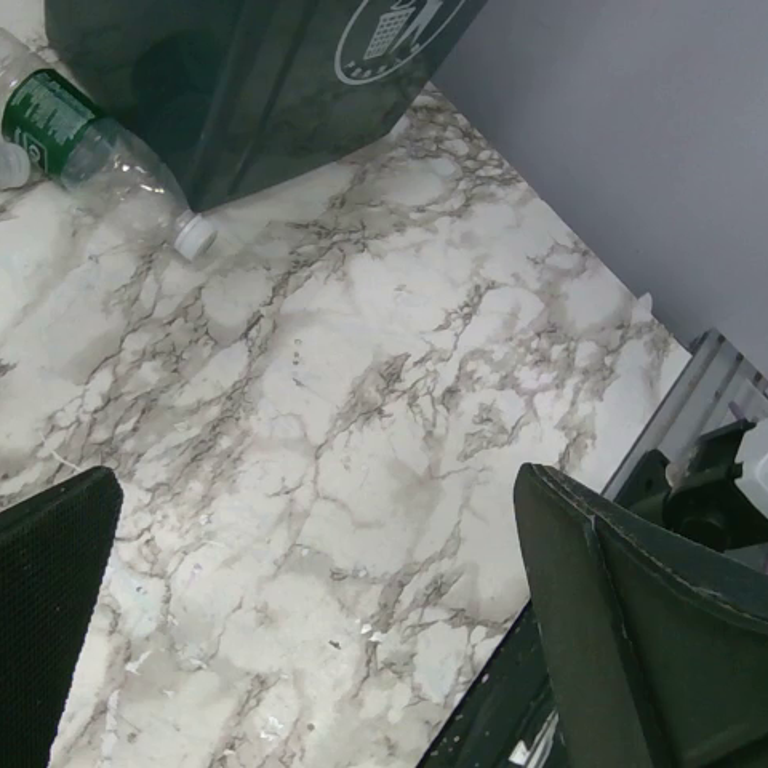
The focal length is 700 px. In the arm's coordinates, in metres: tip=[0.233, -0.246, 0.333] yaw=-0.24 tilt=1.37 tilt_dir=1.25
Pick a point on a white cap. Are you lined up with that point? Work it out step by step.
White cap: at (199, 232)
Going straight down, the gripper lands at: (124, 655)
Error right in the image: about 0.007 m
Error up in the image: about 0.291 m
Image right, in the arm's axes = (cos(yaw), sin(yaw)) = (cos(-0.24), sin(-0.24)) = (0.971, -0.238)
Image up, in the arm's axes = (-sin(yaw), cos(yaw)) = (0.238, 0.971)
Move = error right * image right + error up * image up = 0.007 * (0.971, -0.238) + 0.291 * (0.238, 0.971) = (0.076, 0.281) m
Target = tip + move = (0.233, -0.246) + (0.076, 0.281) = (0.309, 0.035) m
Length of the move = sqrt(0.076^2 + 0.281^2) = 0.291 m
Lined up (within 0.02 m)? 0.291 >= 0.02, so no
